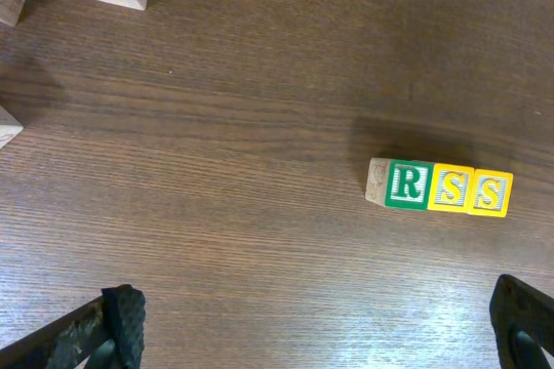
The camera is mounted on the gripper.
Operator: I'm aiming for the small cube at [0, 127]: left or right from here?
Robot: Left.
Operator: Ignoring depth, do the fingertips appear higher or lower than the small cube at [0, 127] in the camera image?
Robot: Lower.
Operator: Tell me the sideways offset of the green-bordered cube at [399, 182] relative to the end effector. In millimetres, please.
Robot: Right by 57 mm.
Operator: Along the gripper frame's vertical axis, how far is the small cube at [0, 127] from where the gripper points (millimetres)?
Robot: Up by 24 mm.
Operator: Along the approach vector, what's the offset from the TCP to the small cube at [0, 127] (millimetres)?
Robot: 93 mm.
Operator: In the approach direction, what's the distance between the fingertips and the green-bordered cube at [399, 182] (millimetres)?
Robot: 114 mm.
